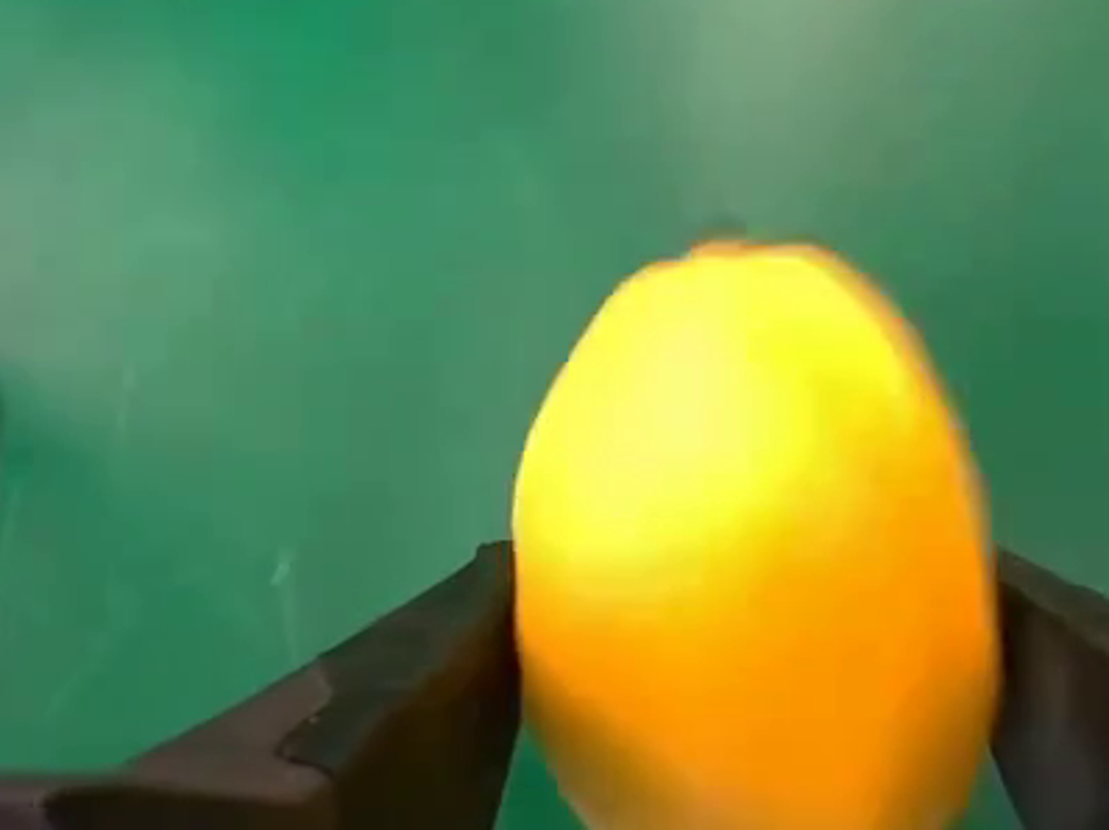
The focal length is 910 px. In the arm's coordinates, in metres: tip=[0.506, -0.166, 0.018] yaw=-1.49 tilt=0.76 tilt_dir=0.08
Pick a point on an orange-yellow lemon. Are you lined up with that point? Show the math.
Orange-yellow lemon: at (759, 625)
Where the gripper would land if lowered straight down: (748, 583)
Gap right in the image ≈ -0.001 m
Gap up in the image ≈ -0.010 m
Image right, in the arm's axes = (cos(yaw), sin(yaw)) = (cos(-1.49), sin(-1.49)) = (0.081, -0.997)
Image up, in the arm's axes = (-sin(yaw), cos(yaw)) = (0.997, 0.081)
Move = gap right × image right + gap up × image up = -0.001 × (0.081, -0.997) + (-0.010) × (0.997, 0.081) = (-0.010, 0.000) m
Target = tip + move = (0.506, -0.166) + (-0.010, 0.000) = (0.496, -0.166) m
Length of the move = √((-0.010)² + 0.000²) = 0.010 m
Lined up (within 0.02 m)? 0.010 < 0.02, so yes
